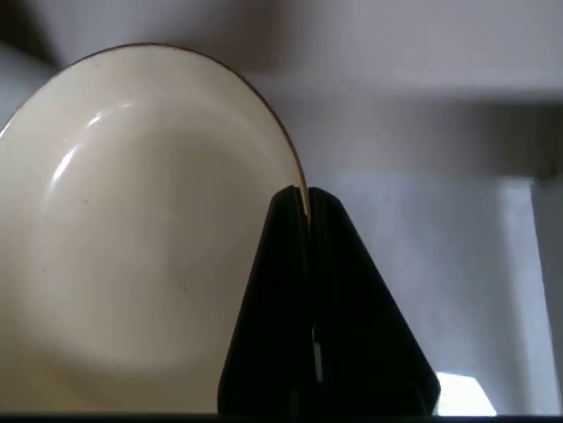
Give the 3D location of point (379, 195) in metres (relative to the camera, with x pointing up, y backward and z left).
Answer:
(0.019, -0.434, -0.112)

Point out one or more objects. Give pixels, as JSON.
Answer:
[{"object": "smaller cream bowl", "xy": [126, 235]}]

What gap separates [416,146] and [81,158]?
1.124 ft

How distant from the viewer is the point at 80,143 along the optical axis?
17.9 centimetres

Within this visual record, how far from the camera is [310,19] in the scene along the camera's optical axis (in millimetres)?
209

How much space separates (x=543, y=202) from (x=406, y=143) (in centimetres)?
14.7

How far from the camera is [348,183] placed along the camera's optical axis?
0.440 metres

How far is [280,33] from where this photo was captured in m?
0.215

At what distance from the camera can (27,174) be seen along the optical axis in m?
0.175

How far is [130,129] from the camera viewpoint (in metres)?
0.175

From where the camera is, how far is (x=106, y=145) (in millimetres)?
177

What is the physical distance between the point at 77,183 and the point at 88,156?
14 mm

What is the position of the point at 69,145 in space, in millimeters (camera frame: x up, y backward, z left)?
(32, -179, 102)

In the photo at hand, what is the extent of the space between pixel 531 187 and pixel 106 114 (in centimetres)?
40.0

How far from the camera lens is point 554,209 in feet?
1.220
